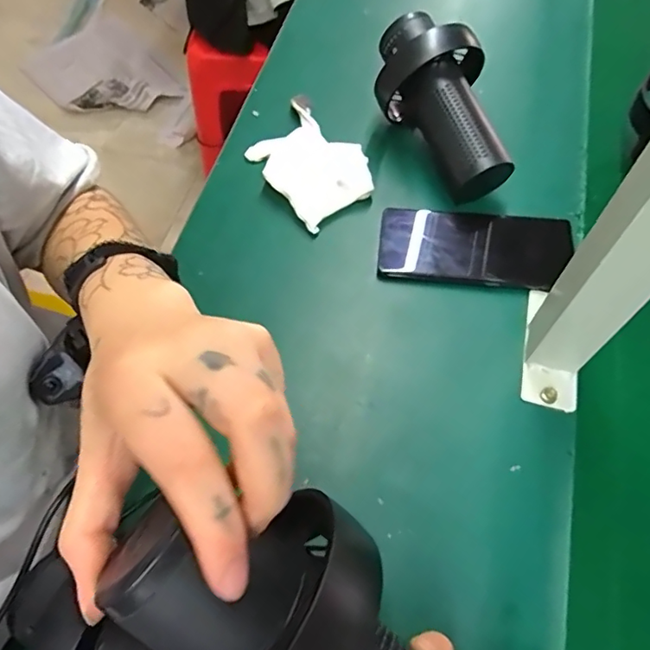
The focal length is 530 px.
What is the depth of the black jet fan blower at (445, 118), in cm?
48.8
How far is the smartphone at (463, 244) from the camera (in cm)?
45.4
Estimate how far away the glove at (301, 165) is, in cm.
51.0
